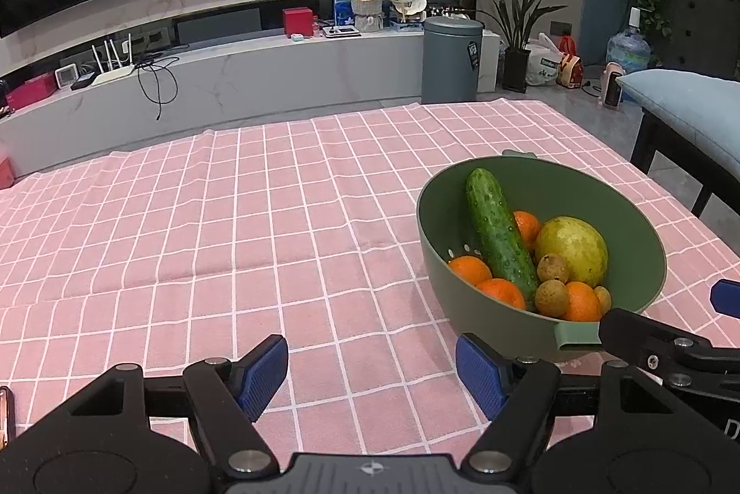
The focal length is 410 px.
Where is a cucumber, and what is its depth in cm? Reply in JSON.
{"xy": [508, 257], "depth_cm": 29.2}
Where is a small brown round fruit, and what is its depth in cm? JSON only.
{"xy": [550, 298], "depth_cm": 25.3}
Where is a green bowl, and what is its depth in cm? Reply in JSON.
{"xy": [544, 188], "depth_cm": 34.8}
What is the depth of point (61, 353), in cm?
27.5
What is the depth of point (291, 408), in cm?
25.6
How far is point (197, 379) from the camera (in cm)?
8.5
